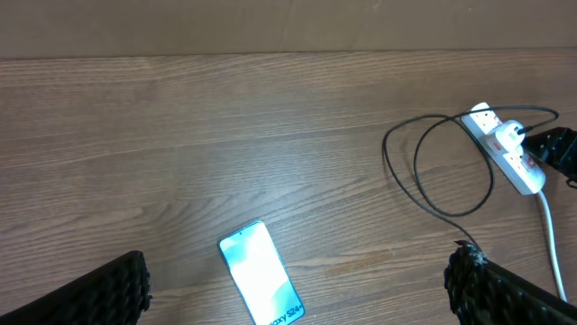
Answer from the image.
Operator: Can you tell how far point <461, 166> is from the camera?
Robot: 0.582 m.
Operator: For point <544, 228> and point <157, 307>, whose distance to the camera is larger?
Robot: Point <544, 228>.
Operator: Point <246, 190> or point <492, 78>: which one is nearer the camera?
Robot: Point <246, 190>.
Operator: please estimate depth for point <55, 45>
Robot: 0.441 m.
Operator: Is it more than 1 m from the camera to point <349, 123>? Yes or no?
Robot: No.
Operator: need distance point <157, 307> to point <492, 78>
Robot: 0.800 m.
